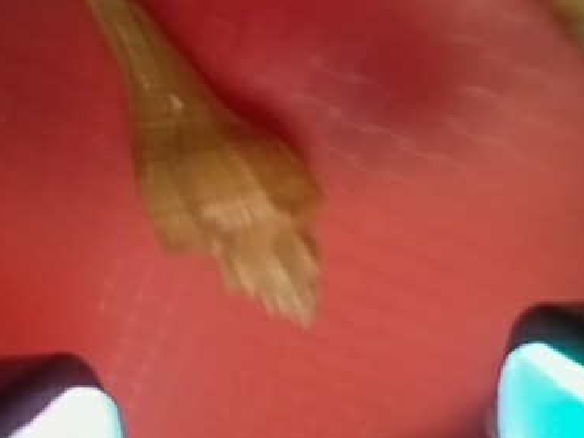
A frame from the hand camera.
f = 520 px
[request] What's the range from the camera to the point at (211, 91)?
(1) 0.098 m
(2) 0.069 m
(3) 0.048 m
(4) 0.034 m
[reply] (1)
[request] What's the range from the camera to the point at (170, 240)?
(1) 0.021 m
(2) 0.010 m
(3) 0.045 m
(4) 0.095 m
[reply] (4)
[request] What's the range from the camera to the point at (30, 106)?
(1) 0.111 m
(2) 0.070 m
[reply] (1)
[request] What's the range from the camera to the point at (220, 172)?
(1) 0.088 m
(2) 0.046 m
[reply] (1)
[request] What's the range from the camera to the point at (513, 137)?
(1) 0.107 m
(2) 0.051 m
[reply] (1)
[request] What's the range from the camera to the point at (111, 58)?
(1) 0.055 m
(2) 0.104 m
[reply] (2)
